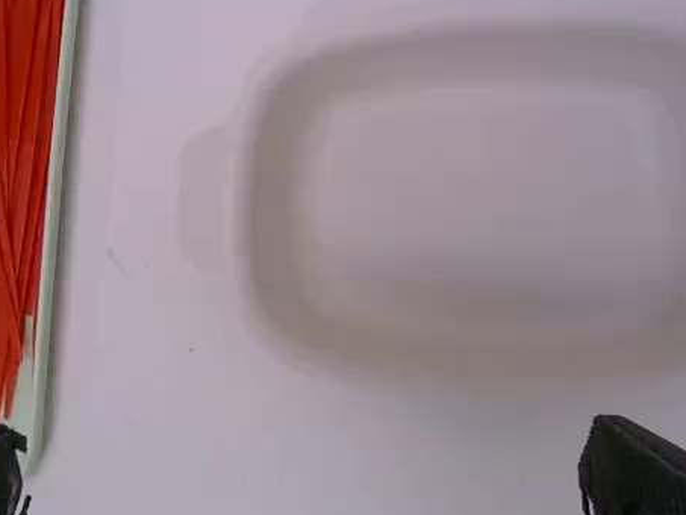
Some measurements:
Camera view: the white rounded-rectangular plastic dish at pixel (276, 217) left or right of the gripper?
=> left
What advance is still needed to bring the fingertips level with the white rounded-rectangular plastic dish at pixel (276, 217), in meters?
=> 0.173
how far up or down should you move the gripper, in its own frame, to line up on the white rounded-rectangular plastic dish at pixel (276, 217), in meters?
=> down: 0.035
